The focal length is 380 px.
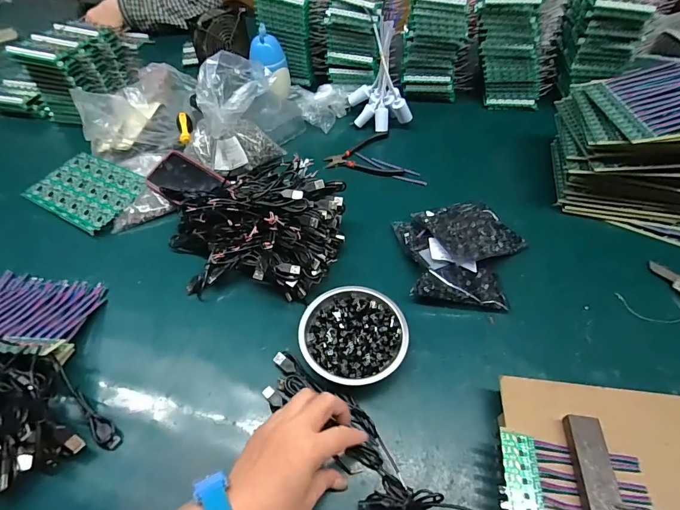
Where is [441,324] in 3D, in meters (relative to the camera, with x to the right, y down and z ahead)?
(0.137, 0.094, 0.516)

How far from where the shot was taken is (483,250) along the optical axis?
0.534 metres

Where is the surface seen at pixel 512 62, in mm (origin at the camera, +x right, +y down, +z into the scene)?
(356, -398, 785)

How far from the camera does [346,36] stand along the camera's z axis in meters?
0.799

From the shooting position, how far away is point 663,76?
56.9 centimetres

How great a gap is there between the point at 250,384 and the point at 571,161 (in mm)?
583

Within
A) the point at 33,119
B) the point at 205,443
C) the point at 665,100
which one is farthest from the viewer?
the point at 33,119

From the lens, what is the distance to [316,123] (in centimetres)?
78.4

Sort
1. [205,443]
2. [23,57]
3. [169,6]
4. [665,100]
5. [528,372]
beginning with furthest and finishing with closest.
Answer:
[169,6] → [23,57] → [665,100] → [528,372] → [205,443]

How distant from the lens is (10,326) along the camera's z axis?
470mm

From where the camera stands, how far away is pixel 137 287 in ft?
1.820

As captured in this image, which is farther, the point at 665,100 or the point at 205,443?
the point at 665,100

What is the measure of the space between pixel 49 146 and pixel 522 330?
3.198ft

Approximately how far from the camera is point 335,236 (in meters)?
0.577

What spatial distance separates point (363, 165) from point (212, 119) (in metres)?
0.288

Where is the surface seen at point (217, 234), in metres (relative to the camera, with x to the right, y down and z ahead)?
(-0.180, -0.030, 0.559)

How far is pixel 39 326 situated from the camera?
18.81 inches

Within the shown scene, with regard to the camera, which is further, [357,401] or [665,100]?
[665,100]

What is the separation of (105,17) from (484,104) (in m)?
1.084

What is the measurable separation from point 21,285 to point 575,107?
898mm

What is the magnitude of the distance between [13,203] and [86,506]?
56.0 centimetres

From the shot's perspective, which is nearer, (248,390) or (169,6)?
(248,390)

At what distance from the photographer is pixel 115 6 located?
3.590 feet
